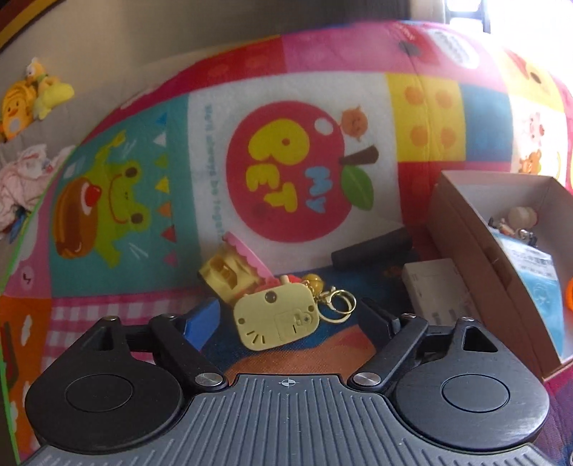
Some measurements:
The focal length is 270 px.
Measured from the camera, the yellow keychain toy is 169 millimeters away.
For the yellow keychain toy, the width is 44 millimeters.
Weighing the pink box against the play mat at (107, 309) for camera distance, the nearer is the pink box.
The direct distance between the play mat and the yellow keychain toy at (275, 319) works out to 174 millimeters.
